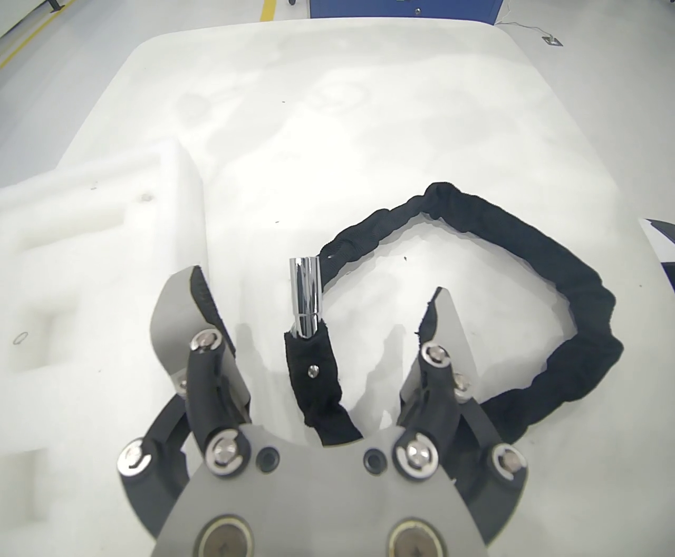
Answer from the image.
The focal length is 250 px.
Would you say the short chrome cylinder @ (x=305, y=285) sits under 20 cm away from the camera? Yep.
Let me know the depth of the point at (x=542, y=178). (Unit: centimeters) 23.1
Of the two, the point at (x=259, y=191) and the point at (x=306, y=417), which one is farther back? point at (x=259, y=191)
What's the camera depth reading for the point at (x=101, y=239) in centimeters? 18.5
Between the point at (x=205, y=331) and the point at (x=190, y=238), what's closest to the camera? point at (x=205, y=331)
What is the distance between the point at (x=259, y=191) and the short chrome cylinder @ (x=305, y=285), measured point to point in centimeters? 15.0
